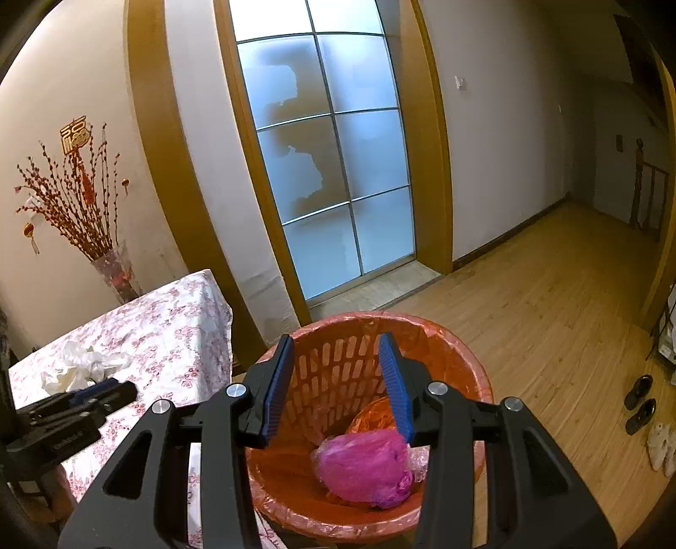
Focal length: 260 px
### Locate an orange slatted plastic bin and estimate the distance from the camera (millimeters).
(473, 371), 235 millimeters

